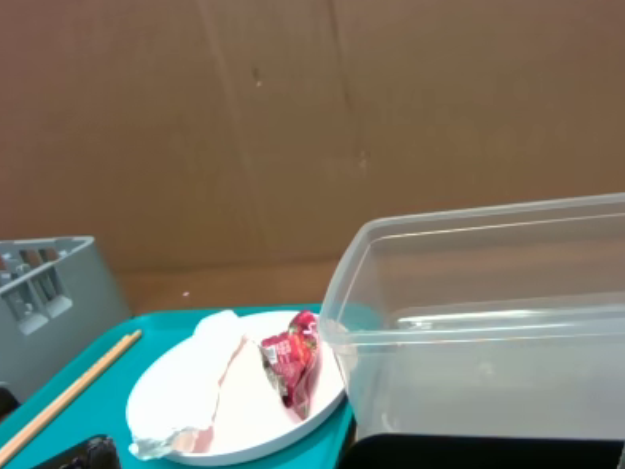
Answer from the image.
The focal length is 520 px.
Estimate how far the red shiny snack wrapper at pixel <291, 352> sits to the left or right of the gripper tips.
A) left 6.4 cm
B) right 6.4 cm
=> A
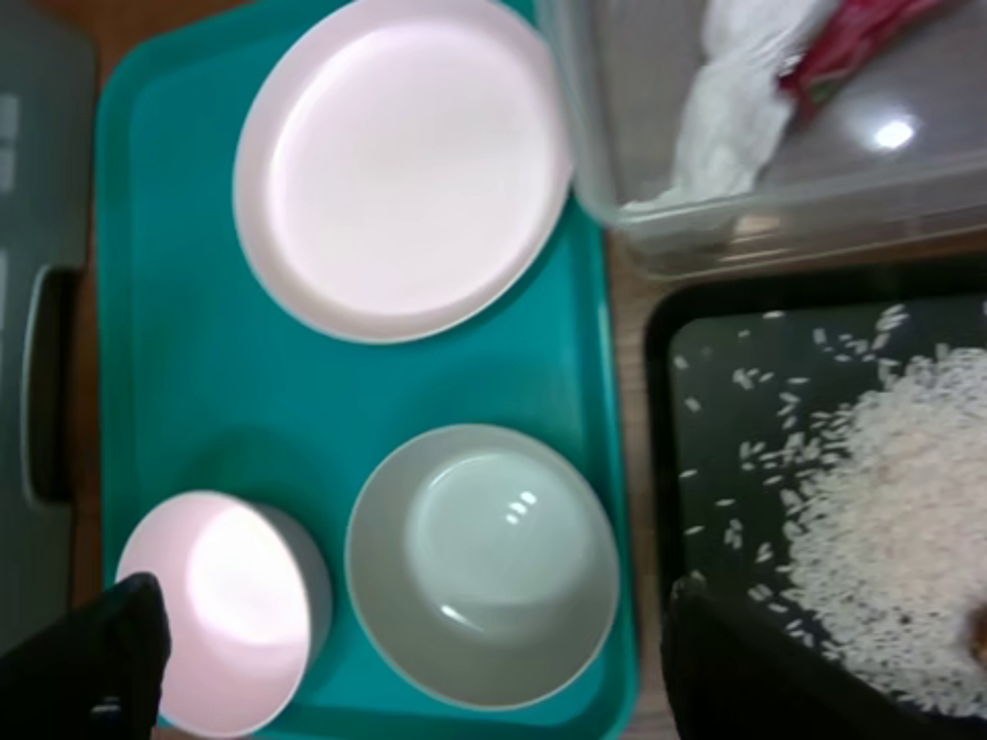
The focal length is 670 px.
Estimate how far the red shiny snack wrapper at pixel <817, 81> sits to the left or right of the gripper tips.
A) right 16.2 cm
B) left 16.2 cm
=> A
